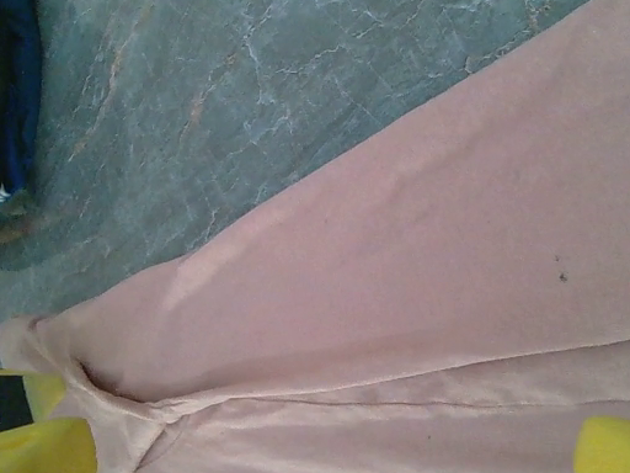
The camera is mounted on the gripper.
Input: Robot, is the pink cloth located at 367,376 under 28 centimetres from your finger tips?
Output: Yes.
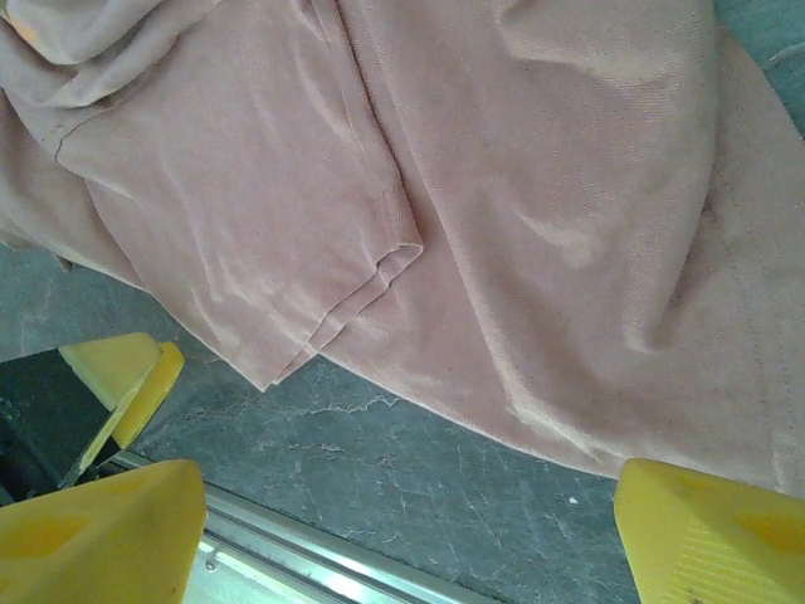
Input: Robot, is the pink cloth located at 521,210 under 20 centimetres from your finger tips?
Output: Yes.
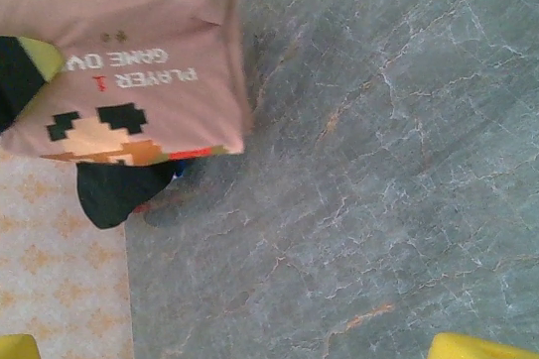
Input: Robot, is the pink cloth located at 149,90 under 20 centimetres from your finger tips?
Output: No.
